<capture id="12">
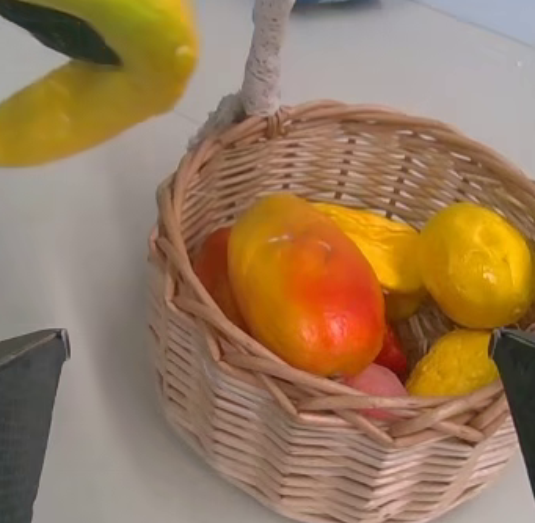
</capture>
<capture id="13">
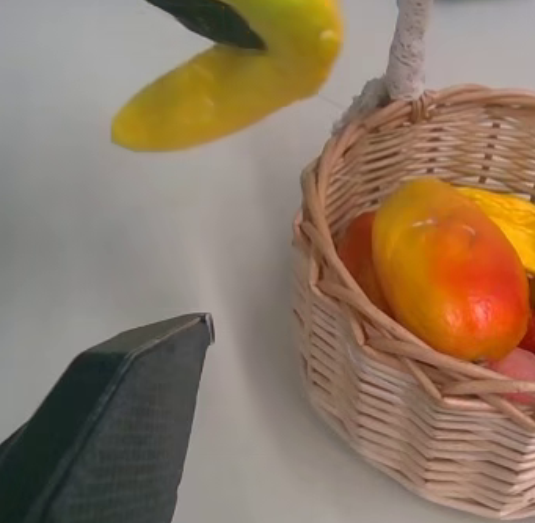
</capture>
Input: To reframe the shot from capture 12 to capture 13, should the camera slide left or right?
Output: Left.
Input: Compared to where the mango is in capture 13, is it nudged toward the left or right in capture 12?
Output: Left.
